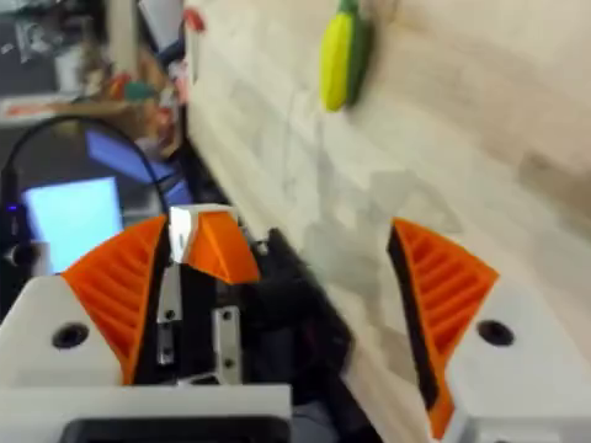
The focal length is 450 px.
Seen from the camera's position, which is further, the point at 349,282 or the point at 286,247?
the point at 286,247

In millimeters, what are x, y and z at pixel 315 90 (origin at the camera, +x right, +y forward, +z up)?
(20, 459, 134)

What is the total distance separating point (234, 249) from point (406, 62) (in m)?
0.19

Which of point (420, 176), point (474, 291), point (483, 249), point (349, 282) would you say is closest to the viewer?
point (474, 291)

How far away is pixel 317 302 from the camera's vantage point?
521mm

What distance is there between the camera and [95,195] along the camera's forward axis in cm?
221.3

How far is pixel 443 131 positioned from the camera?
1.025 ft

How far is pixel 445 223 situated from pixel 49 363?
0.28 metres

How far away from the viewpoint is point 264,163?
62.1cm

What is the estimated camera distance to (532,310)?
125mm

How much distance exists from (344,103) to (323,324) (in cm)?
25.3

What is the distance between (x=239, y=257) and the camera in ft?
0.89

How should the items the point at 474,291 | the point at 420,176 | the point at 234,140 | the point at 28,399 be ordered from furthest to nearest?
the point at 234,140 > the point at 420,176 > the point at 474,291 > the point at 28,399

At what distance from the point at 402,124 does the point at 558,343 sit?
25.9 cm

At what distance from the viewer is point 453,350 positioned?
114mm

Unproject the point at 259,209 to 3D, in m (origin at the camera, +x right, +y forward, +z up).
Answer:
(-0.055, 0.674, 0.018)

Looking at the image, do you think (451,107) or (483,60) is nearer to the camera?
(483,60)

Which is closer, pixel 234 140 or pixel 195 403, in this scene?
pixel 195 403

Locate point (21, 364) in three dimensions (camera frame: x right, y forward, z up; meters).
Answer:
(-0.064, 0.102, -0.033)

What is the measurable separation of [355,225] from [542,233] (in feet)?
0.65

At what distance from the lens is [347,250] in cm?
46.1

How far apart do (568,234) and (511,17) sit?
0.12 m

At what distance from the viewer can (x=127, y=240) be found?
154mm
